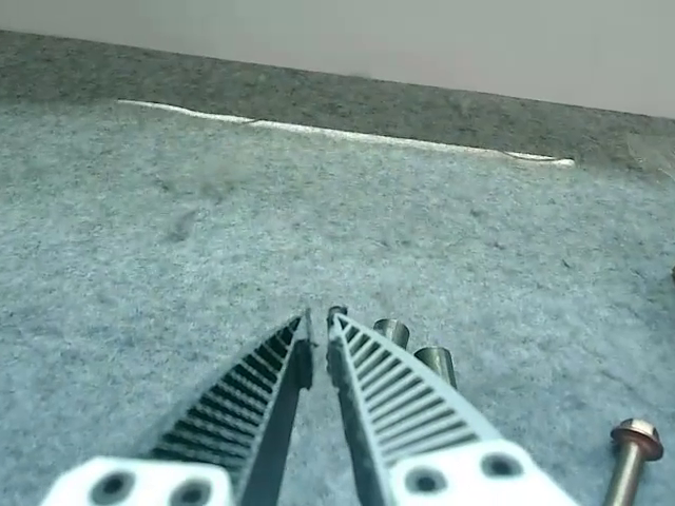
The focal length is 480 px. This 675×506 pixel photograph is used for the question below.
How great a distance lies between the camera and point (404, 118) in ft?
1.288

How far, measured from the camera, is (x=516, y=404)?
0.731 feet

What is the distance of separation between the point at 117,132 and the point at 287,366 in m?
0.283

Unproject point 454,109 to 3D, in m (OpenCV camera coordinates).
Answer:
(0.101, -0.125, 0.414)

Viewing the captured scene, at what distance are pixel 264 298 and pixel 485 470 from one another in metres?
0.180

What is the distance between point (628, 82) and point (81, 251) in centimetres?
46.8

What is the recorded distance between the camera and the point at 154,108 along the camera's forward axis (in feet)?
1.166

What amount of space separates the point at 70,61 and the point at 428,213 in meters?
0.315

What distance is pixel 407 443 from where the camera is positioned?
86mm

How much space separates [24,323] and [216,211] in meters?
0.114

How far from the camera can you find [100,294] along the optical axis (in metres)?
0.236

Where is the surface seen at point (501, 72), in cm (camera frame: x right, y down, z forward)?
(14.9, -16.4, 43.4)

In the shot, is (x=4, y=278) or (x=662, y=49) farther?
(x=662, y=49)

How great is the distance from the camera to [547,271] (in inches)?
11.33

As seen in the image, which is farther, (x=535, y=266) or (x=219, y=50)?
(x=219, y=50)

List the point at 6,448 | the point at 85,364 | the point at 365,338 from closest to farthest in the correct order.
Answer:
1. the point at 365,338
2. the point at 6,448
3. the point at 85,364

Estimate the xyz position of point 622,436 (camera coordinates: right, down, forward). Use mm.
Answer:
(125, 81, 209)

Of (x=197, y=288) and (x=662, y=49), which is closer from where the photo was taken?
(x=197, y=288)

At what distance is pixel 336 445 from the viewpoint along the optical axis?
199 mm

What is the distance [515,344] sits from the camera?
24.7 centimetres

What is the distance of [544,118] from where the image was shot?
0.424 m

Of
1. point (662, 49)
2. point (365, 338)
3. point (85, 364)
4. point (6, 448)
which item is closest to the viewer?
point (365, 338)

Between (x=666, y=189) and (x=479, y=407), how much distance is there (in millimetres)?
269
